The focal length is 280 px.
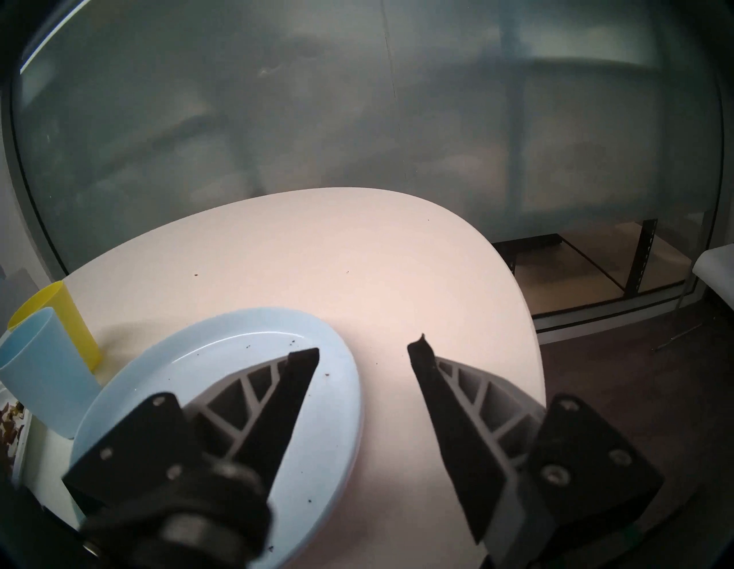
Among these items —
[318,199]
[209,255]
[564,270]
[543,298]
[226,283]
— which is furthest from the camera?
[564,270]

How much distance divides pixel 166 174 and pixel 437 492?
0.96 meters

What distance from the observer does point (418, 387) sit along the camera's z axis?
6.30 inches

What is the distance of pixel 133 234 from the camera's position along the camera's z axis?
2.791 feet

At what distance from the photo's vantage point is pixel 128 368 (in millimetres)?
187

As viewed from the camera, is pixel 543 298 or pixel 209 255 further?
pixel 543 298

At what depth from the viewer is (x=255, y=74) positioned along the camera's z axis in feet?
1.99

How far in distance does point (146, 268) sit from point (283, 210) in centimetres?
26.6

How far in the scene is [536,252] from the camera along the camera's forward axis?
1448 millimetres

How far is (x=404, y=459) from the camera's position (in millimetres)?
127

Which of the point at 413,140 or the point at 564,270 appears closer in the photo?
the point at 413,140

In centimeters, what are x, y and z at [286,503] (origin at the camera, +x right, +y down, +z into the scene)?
(-3.6, 10.5, 11.6)

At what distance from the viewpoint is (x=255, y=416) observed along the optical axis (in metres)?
0.07

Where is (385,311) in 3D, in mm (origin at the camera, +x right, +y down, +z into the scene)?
(18, 26, 226)

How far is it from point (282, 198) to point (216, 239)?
0.699ft

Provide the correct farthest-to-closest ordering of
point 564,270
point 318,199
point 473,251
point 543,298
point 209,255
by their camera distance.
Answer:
point 564,270
point 543,298
point 318,199
point 209,255
point 473,251

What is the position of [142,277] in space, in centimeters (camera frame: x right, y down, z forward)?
(-34.6, -0.1, 40.0)

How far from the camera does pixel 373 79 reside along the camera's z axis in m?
0.61

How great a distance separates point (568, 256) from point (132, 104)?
1.90 metres

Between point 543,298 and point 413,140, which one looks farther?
point 543,298

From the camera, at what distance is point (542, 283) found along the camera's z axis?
1.25 meters

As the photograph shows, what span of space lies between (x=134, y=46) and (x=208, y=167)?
0.40 metres

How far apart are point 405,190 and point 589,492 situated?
2.539 ft
